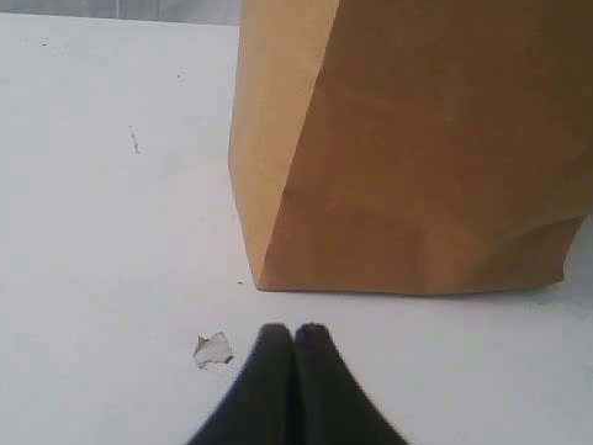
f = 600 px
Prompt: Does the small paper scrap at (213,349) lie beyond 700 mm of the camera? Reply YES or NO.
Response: NO.

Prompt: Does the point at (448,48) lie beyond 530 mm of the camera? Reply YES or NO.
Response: NO.

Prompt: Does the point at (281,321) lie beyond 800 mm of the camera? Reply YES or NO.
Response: NO.

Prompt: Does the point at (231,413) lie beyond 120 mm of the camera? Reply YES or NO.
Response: NO.

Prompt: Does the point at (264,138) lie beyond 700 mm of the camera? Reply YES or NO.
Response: NO.

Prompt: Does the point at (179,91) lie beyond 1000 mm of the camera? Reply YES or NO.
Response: NO.

